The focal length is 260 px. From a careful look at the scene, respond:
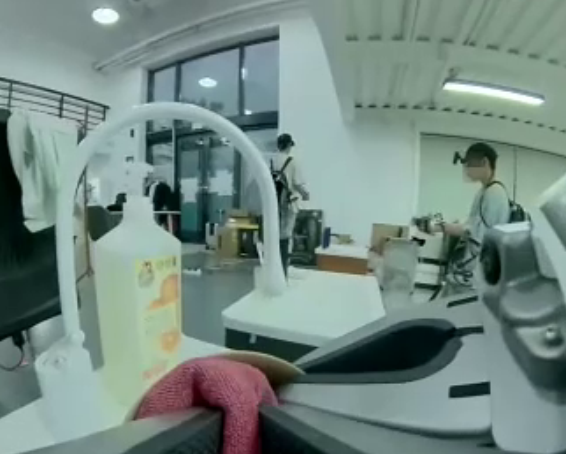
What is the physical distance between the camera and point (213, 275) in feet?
10.751

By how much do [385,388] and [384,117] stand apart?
4969mm

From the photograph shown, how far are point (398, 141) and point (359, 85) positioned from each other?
123.0 cm

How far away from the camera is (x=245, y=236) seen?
13.183 ft

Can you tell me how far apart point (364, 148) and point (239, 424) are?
478.1 cm

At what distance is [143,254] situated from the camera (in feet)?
0.885

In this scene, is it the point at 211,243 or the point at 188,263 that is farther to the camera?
the point at 211,243

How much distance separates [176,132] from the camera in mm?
5561

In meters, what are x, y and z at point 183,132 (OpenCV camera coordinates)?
(-2.107, -2.129, 5.539)

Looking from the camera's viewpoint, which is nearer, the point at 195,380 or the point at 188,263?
the point at 195,380

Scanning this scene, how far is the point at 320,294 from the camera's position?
879 millimetres

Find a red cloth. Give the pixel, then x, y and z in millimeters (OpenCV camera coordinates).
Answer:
(211, 389), at (-26, 63, 88)

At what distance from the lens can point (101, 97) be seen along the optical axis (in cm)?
526.0

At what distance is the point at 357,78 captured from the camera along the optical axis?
3422mm

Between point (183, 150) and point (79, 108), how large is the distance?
2.567 meters

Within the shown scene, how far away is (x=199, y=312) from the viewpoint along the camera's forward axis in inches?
85.43

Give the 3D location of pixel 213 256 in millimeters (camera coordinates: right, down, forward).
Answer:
(-1137, 464, 4239)

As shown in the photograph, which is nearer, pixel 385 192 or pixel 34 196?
pixel 34 196
